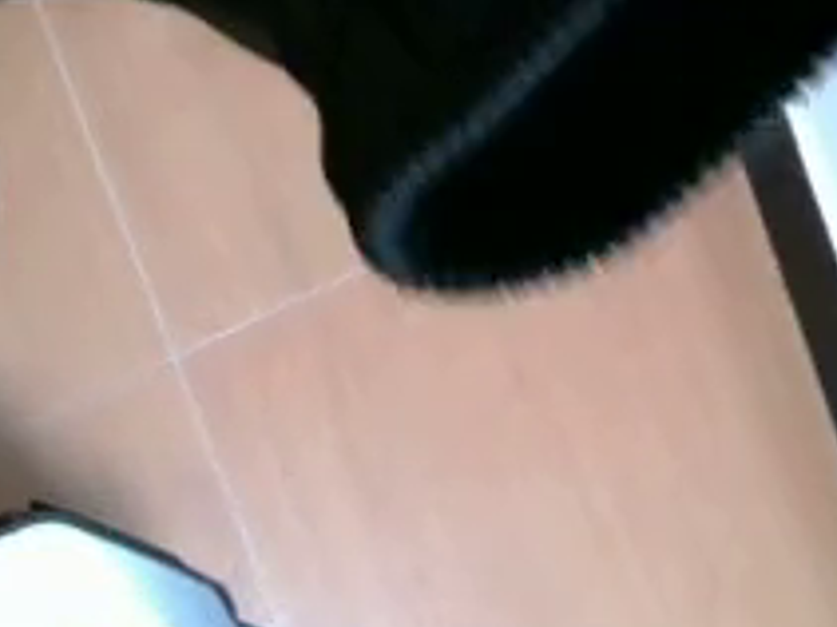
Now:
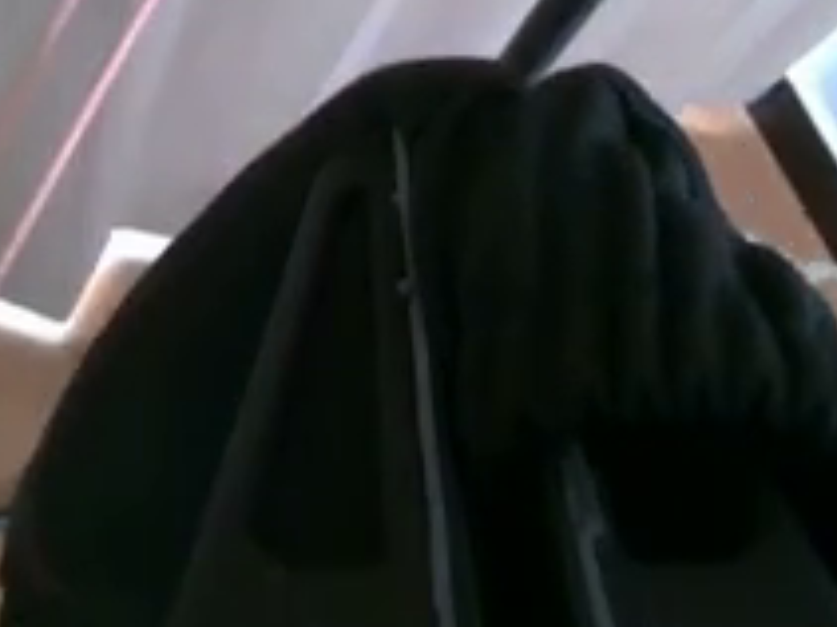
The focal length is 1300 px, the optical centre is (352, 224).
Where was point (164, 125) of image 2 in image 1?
out of view
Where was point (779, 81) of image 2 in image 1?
out of view
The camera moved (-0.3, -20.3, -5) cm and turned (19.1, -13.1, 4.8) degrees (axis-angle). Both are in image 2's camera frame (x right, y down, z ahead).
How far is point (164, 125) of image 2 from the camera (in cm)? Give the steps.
Match in image 1: out of view, so can't triangulate
Depth by eye ≈ 110.4 cm
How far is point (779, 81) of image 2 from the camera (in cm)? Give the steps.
Match in image 1: out of view, so can't triangulate
Depth by eye ≈ 172.8 cm
